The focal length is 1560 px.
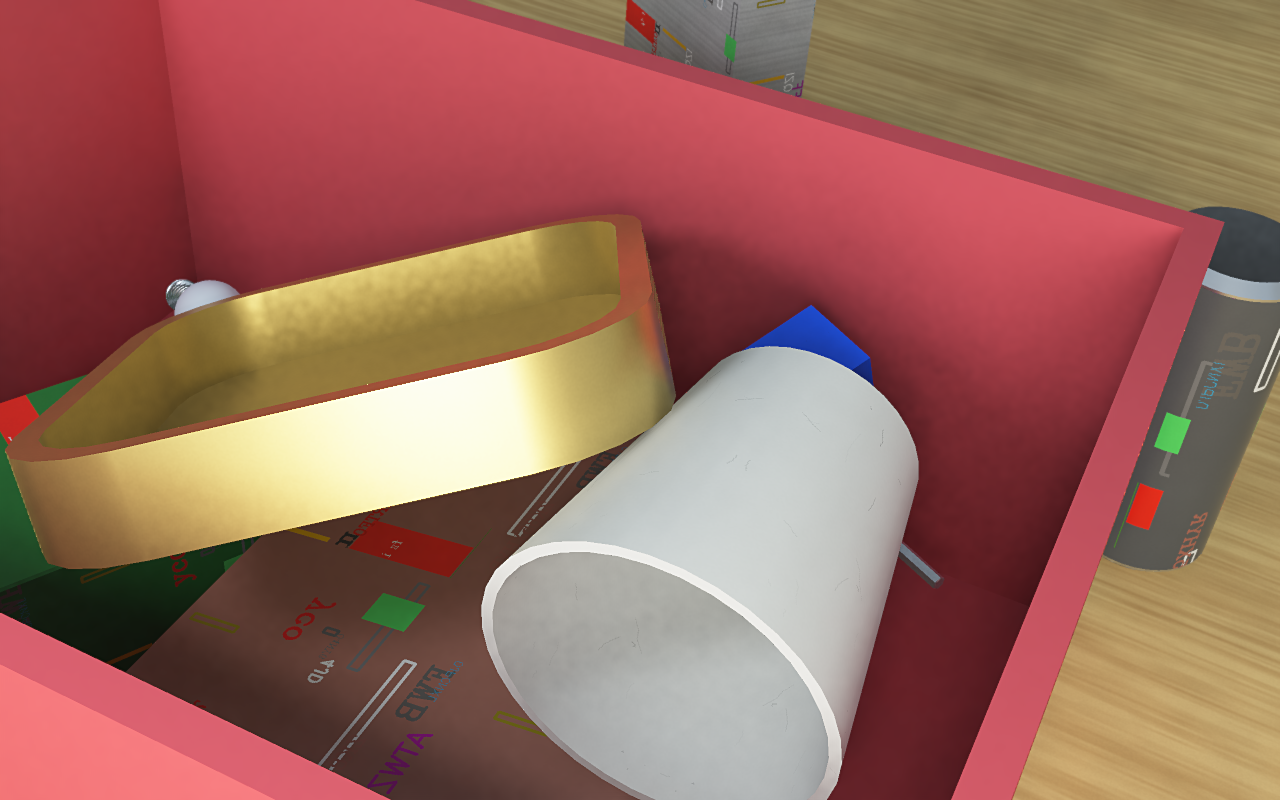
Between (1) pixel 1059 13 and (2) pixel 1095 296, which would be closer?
(2) pixel 1095 296

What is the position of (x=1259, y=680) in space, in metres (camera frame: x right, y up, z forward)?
(0.219, -0.099, 0.551)

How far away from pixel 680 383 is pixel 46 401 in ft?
0.73

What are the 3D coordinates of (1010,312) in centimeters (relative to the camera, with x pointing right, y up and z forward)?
(11.9, 2.8, 50.1)

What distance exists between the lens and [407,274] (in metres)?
0.52

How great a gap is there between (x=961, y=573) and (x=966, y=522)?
0.081ft

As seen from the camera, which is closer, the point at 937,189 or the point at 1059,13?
the point at 937,189

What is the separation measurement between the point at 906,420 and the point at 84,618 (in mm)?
279

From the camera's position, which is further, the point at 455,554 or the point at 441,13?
the point at 441,13

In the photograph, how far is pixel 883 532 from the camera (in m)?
0.37

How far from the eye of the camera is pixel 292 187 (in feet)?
2.02

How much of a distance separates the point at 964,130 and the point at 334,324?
0.44 m

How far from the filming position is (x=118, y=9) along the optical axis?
1.881 ft

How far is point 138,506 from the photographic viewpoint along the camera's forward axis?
36.3 cm

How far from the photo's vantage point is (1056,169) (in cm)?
81.4

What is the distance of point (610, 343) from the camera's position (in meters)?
0.36

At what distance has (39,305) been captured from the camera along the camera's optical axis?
1.929 ft

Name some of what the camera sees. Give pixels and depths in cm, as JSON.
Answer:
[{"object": "tray", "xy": [359, 425], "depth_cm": 35.9}]
